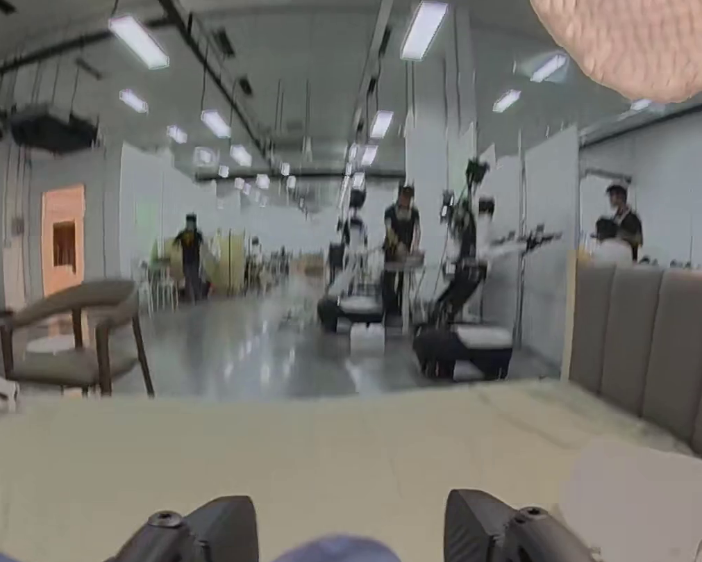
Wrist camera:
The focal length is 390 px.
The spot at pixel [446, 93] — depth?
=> I'd say 5.89 meters.
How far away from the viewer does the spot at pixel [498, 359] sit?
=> Somewhere near 2.53 meters.
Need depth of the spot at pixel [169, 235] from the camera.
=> 7.06 meters from the camera.
